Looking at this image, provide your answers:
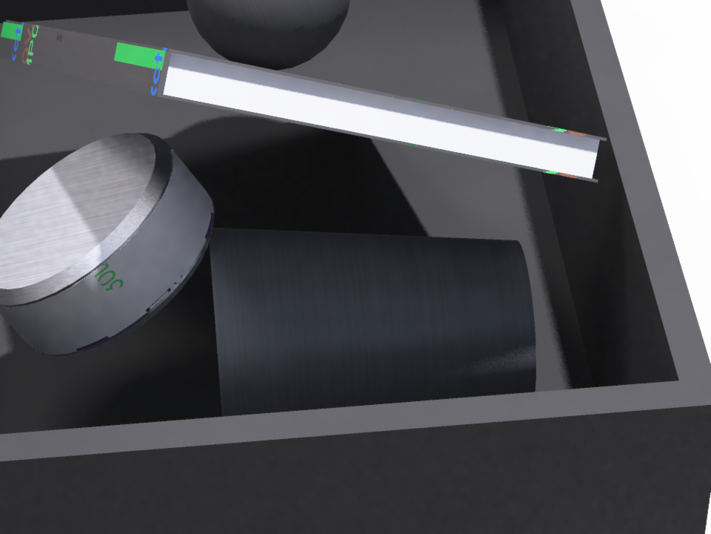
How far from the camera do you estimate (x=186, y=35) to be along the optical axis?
105.1 cm

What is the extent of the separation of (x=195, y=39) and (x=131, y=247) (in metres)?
0.282

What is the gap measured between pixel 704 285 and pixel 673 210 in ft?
0.156

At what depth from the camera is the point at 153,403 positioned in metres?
0.877

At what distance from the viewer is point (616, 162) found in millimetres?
798

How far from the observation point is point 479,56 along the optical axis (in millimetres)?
1037

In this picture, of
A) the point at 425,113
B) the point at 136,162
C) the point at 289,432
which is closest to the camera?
the point at 289,432

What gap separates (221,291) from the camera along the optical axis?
79.9 cm

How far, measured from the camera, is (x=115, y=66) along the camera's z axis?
77.4 centimetres

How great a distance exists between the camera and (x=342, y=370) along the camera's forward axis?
80.2 cm

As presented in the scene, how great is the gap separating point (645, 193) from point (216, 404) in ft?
0.637

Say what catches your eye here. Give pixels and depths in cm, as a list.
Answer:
- cup (367,319): 80.3 cm

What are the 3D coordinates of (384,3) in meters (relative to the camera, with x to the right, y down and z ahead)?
(0.013, -0.123, 1.068)

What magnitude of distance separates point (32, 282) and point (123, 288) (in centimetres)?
3.2

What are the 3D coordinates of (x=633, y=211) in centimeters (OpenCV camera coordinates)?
(9.5, -1.9, 77.9)

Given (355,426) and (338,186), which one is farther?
(338,186)

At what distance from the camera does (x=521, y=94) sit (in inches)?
40.01

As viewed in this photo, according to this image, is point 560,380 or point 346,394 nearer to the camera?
point 346,394
